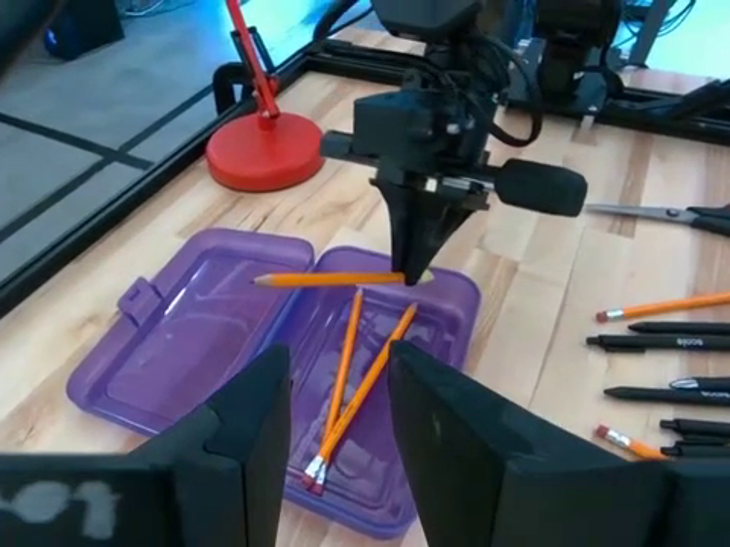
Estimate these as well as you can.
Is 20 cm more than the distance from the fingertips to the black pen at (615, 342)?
No.
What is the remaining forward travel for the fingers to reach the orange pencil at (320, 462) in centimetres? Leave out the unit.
17.5
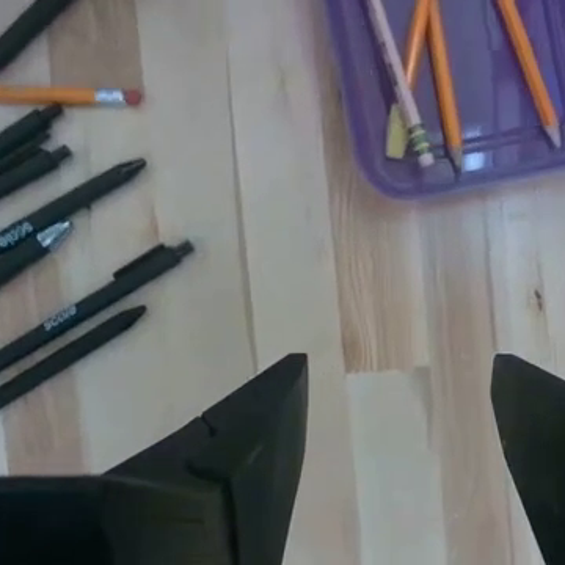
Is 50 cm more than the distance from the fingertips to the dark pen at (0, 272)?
Yes.
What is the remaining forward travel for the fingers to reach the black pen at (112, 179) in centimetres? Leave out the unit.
15.7
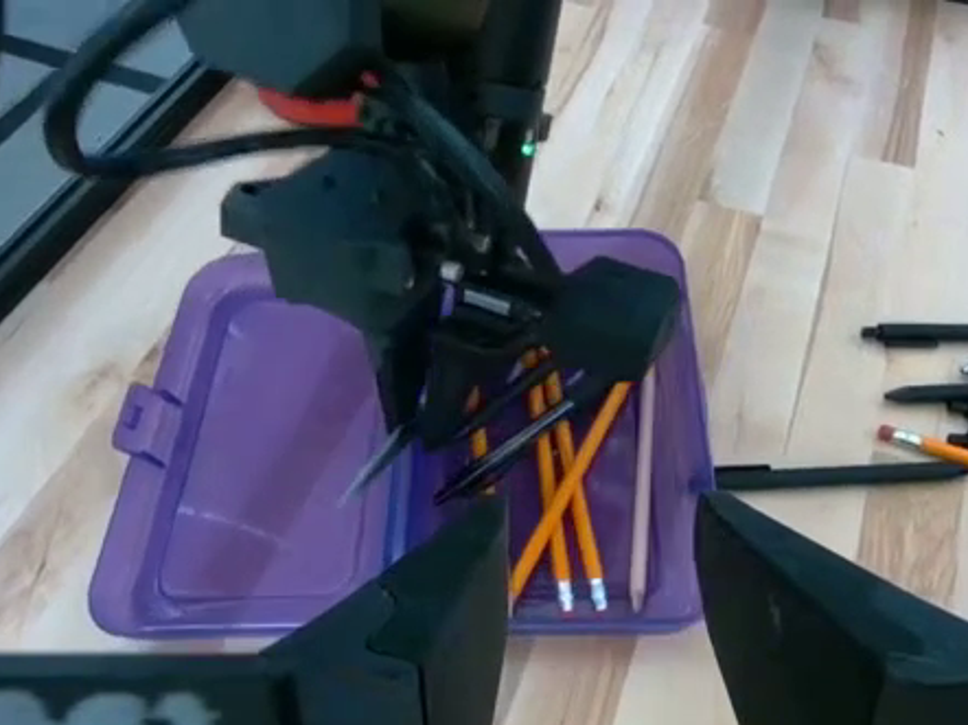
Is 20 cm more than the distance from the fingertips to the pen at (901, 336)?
No.
